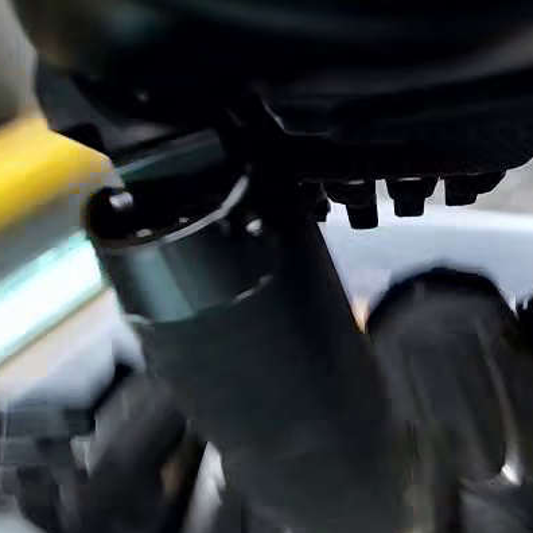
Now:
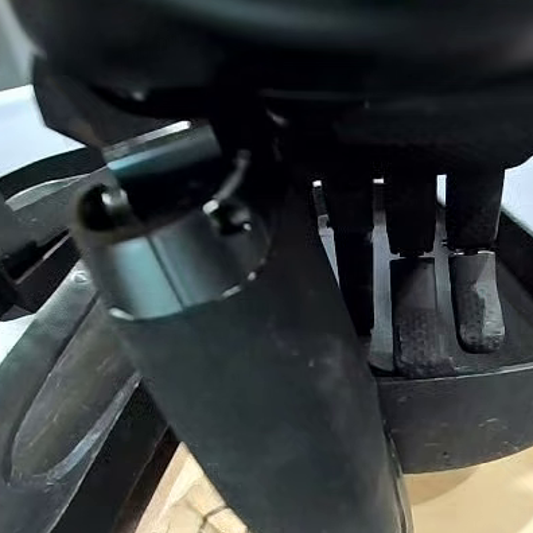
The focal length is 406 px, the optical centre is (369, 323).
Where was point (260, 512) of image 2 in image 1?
on the gripper
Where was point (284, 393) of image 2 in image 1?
on the gripper
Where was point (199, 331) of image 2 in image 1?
on the gripper
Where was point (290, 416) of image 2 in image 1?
on the gripper
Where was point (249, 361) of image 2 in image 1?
on the gripper
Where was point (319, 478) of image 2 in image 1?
on the gripper
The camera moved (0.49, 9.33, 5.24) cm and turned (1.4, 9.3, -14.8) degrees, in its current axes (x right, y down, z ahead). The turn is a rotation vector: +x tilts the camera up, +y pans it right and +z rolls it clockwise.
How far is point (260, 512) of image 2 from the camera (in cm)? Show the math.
In image 1: it moves with the camera, so can't triangulate
Depth by eye ≈ 8.1 cm
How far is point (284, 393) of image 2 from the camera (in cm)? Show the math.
In image 1: it moves with the camera, so can't triangulate
Depth by eye ≈ 6.7 cm
